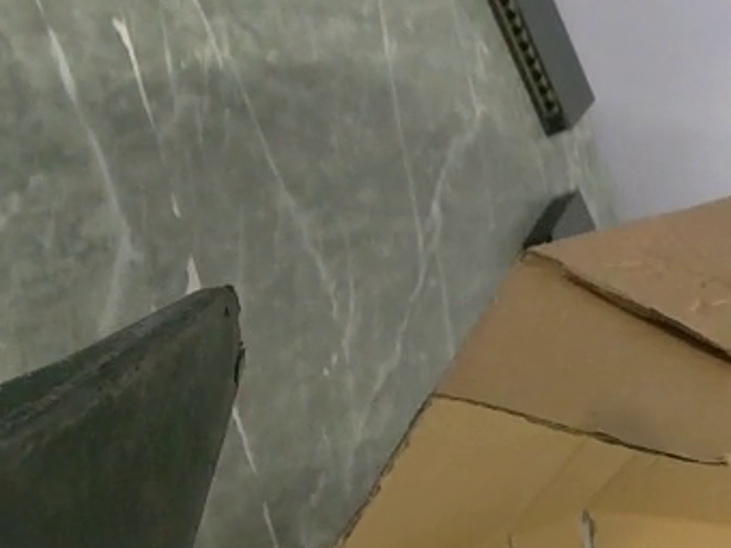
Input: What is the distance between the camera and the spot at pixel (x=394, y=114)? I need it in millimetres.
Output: 617
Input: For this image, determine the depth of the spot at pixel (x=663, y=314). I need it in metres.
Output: 0.221
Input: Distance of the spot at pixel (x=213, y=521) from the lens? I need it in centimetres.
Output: 41.0
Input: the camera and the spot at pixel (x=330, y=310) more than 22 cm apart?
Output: Yes.
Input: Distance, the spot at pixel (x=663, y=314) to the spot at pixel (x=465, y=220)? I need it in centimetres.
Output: 43.9
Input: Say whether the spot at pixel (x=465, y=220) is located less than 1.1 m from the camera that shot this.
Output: Yes.
